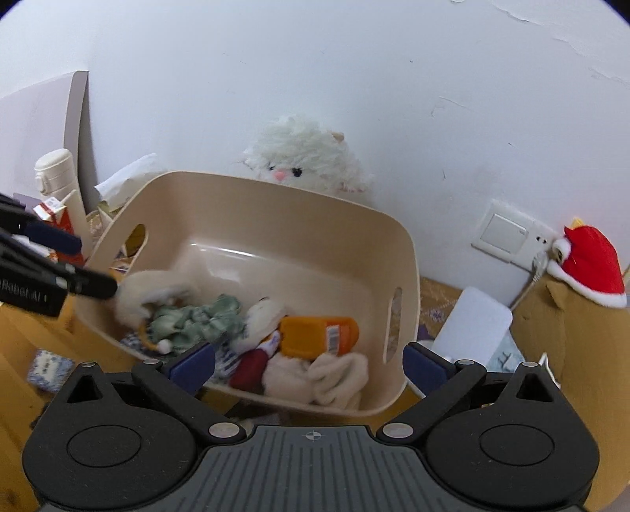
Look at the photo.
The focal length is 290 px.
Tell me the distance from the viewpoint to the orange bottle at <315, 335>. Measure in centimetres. approx. 24.9 centimetres
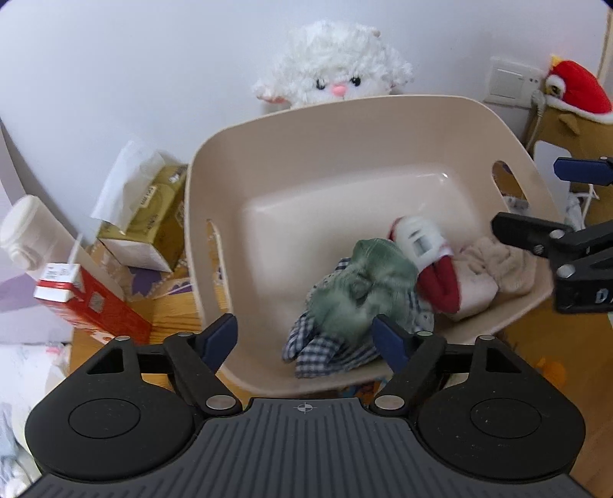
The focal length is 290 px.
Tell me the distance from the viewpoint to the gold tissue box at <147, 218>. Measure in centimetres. approx. 29.1 centimetres
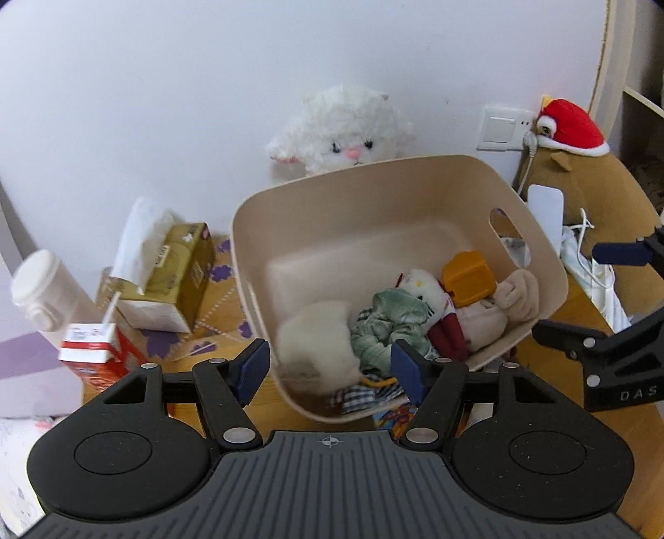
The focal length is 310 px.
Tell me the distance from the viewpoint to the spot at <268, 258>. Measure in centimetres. approx. 33.2 centimetres
